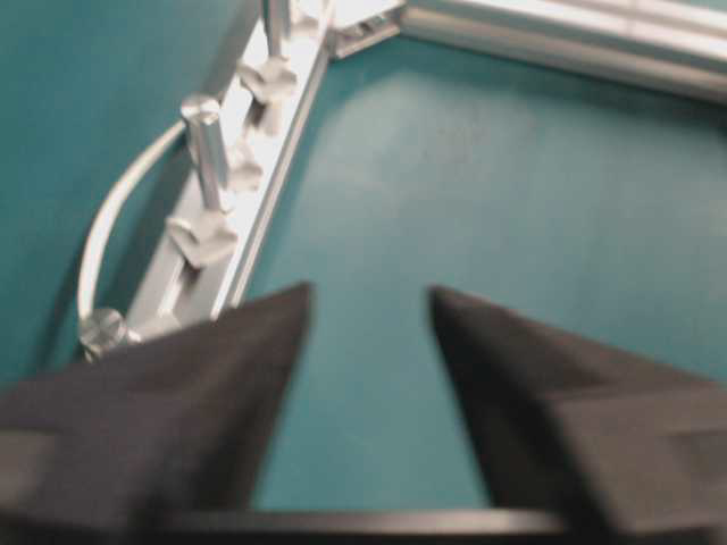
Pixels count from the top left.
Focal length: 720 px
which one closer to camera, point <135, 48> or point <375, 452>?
point <375, 452>

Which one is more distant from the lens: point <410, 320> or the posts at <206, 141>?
point <410, 320>

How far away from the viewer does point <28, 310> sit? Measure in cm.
approx. 28.1 cm

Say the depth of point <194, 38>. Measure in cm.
approx. 35.9 cm

